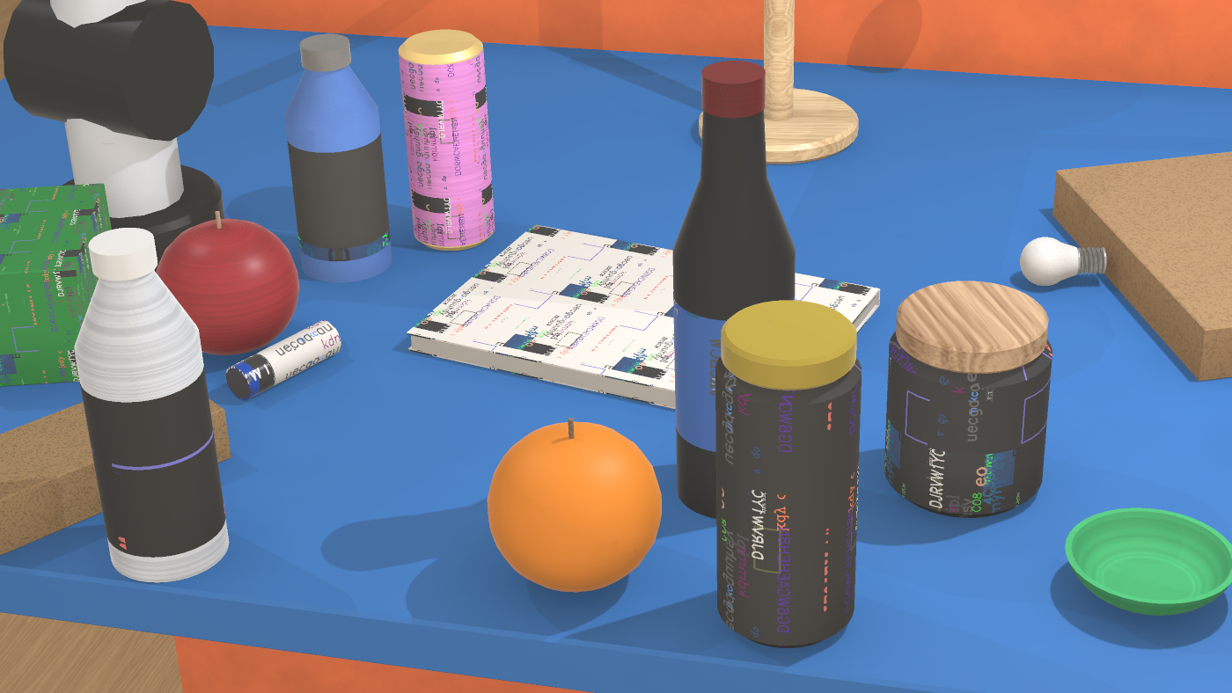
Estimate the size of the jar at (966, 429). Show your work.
True size: about 12.0 cm
Edges: (962, 517), (974, 282)
Apparent size = sqrt((974 - 962)^2 + (517 - 282)^2) = 235 px
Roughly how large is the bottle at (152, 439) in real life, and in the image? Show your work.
True size: about 17.8 cm
Edges: (117, 228), (176, 580)
Apparent size = sqrt((176 - 117)^2 + (580 - 228)^2) = 357 px
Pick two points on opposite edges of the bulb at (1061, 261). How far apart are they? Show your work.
True size: about 5.2 cm
Edges: (1020, 261), (1105, 261)
Apparent size = 1105 - 1020 = 85 px
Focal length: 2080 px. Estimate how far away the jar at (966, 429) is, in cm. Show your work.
Distance from the camera = focal length * true size / apparent size = 2080 * 12.0 / 235 = 106.2 cm
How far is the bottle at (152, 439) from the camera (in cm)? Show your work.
Distance from the camera = focal length * true size / apparent size = 2080 * 17.8 / 357 = 103.7 cm
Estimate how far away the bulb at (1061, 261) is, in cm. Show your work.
Distance from the camera = focal length * true size / apparent size = 2080 * 5.2 / 85 = 127.2 cm
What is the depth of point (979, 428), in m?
1.021
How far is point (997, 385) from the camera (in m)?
1.011
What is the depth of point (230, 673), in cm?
207.8
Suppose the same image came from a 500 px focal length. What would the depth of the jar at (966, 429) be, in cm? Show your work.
Distance from the camera = focal length * true size / apparent size = 500 * 12.0 / 235 = 25.5 cm
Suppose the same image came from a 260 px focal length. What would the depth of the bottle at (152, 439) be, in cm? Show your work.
Distance from the camera = focal length * true size / apparent size = 260 * 17.8 / 357 = 13.0 cm
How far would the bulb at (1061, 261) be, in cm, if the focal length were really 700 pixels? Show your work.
Distance from the camera = focal length * true size / apparent size = 700 * 5.2 / 85 = 42.8 cm
